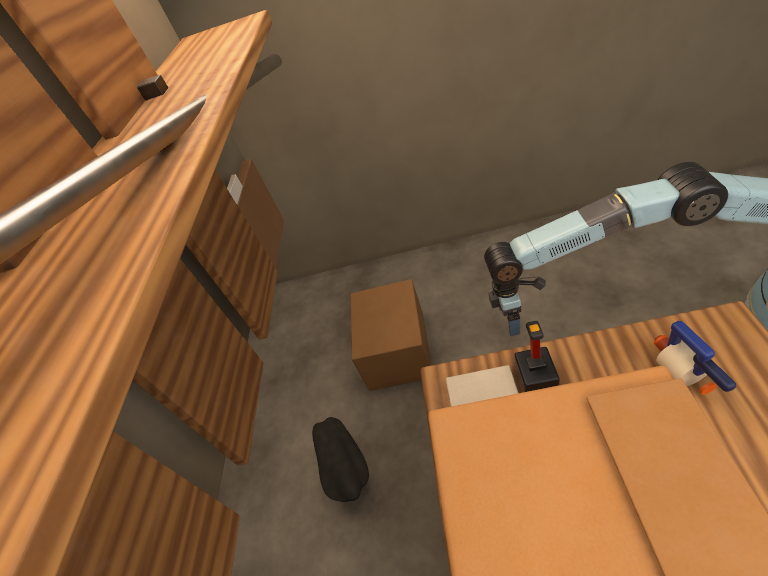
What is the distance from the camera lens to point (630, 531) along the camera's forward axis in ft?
2.120

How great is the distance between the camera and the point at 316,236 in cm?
289.5

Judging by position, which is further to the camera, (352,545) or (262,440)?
(262,440)

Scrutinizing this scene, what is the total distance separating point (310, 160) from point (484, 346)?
1401 millimetres

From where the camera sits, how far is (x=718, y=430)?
1122 millimetres

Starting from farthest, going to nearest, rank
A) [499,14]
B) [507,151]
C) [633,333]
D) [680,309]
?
[507,151]
[680,309]
[499,14]
[633,333]

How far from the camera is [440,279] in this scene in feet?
9.093

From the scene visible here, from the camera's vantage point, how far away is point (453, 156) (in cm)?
255.6

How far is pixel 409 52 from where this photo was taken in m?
2.151

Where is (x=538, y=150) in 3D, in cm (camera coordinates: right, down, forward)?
(88.5, -78.8, 256.4)

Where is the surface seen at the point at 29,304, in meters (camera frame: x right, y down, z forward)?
(-0.483, 0.022, 0.610)

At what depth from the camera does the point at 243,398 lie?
4.195ft

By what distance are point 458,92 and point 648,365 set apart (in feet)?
5.374

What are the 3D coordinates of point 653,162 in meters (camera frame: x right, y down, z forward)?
(1.607, -0.749, 2.669)

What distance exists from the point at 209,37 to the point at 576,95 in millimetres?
1828

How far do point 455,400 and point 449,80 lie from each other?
1.664 metres

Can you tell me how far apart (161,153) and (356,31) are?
5.100ft

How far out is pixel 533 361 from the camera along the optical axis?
129.9 centimetres

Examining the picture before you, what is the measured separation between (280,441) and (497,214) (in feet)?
6.126

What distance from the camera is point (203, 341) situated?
45.19 inches

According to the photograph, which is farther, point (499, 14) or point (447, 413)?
point (499, 14)

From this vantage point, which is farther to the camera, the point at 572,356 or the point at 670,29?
the point at 670,29

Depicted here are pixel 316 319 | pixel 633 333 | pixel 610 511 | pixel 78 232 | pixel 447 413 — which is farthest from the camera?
pixel 316 319
